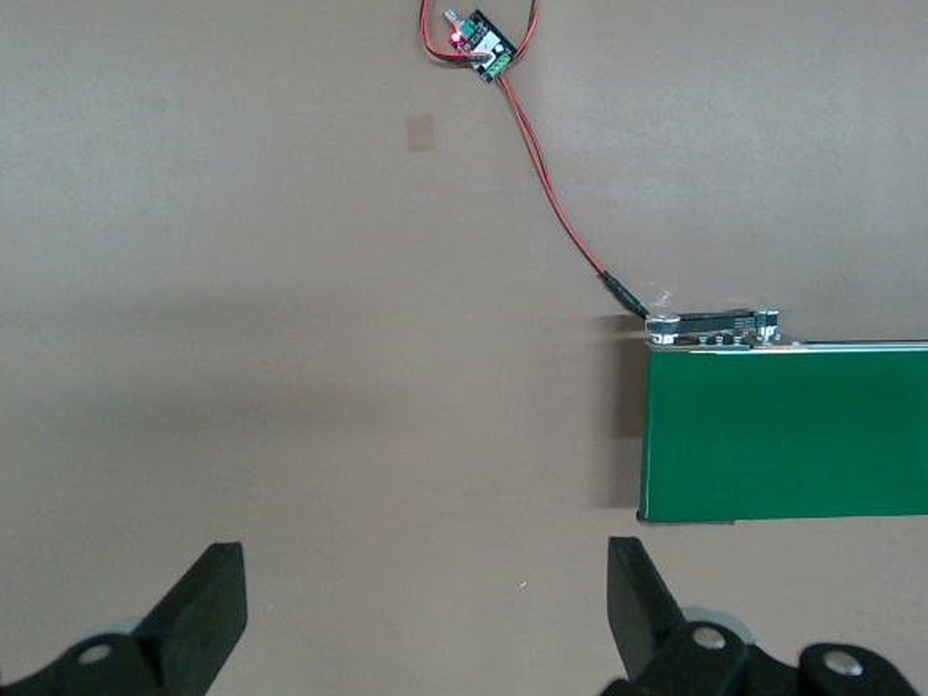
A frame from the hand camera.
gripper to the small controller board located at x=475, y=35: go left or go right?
Right
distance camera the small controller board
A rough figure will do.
502 millimeters
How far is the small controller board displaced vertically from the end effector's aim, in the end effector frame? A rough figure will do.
Up: 265 millimeters
